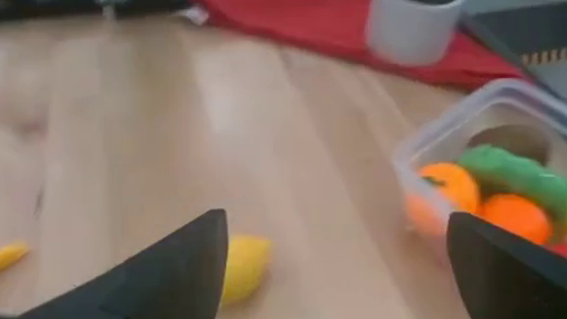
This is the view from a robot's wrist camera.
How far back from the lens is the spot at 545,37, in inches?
84.8 inches, roughly.
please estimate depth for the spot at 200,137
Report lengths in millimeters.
Roughly 397 millimeters from the viewpoint.
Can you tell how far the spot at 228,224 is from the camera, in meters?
Roughly 0.094 meters.
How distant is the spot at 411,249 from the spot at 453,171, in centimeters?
Best guess: 6.7 centimeters.
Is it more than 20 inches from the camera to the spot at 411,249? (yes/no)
No
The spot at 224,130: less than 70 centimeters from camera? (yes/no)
Yes
